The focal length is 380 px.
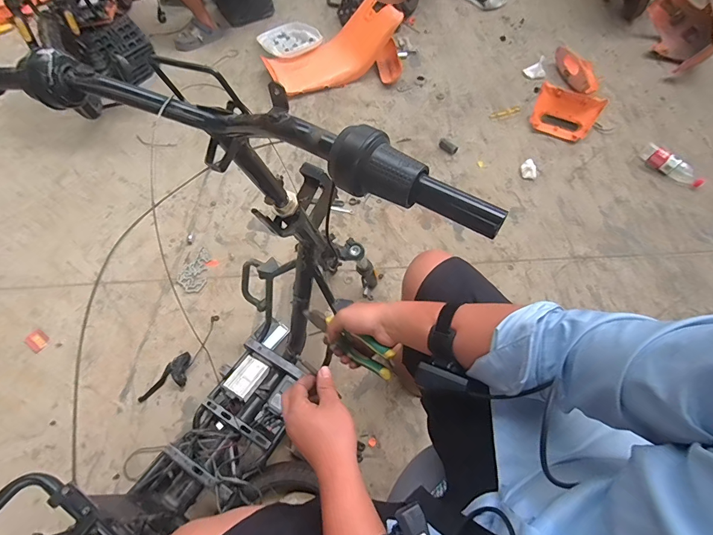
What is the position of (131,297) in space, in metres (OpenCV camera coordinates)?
(-0.719, 0.095, 1.201)

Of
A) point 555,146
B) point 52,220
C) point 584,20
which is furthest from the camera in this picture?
point 584,20

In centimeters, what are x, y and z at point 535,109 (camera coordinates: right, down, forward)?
(74.7, -65.9, 158.7)

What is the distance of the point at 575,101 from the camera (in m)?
1.506

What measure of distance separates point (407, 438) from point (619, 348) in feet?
2.450

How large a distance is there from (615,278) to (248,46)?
1.923 meters

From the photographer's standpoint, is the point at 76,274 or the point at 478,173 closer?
the point at 76,274

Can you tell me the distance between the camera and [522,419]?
46.8 cm

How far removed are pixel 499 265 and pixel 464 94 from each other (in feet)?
2.948

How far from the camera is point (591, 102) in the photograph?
4.841ft

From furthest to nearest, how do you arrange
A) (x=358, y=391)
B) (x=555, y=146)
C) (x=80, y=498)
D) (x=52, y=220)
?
(x=555, y=146), (x=52, y=220), (x=358, y=391), (x=80, y=498)

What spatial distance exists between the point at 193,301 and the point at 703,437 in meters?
1.189

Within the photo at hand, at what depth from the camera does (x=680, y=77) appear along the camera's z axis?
1697mm

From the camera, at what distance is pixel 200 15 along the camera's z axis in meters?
1.880

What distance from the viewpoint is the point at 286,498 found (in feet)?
2.902

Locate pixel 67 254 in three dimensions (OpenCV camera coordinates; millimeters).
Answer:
(-989, -44, 1284)

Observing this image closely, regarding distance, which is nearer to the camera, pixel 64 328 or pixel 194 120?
pixel 194 120

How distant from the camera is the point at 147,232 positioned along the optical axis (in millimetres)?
1331

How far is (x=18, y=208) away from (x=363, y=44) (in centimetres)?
155.1

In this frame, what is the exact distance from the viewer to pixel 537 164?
1.446m

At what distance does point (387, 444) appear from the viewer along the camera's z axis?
3.138 feet

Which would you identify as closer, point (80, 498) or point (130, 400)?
point (80, 498)

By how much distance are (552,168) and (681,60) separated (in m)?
1.023
